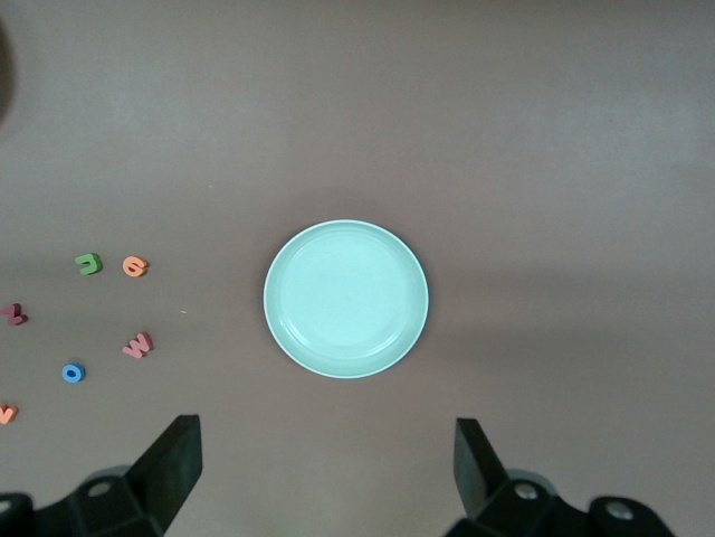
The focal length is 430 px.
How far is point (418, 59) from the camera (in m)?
0.49
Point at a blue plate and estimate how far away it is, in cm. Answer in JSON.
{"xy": [346, 299], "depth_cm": 54.1}
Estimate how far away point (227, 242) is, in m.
0.53
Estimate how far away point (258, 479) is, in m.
0.60
